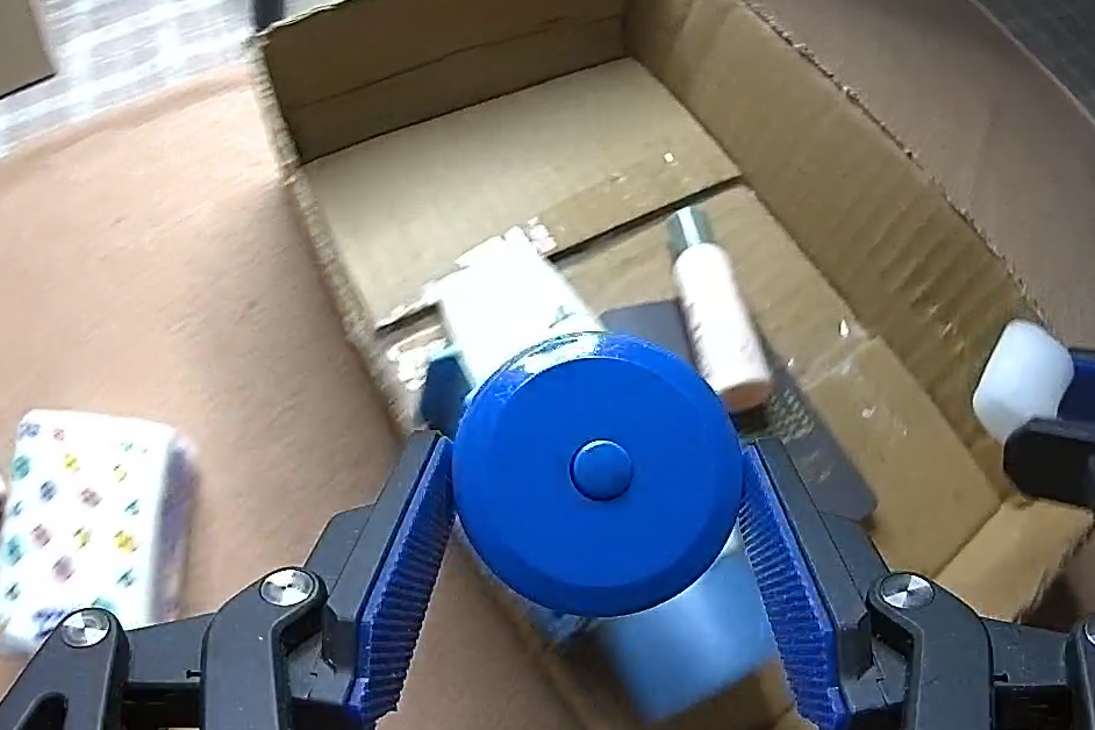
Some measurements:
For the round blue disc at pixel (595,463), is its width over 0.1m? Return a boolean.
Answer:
false
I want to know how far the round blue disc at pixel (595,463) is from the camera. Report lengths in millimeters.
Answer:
Roughly 111mm from the viewpoint.
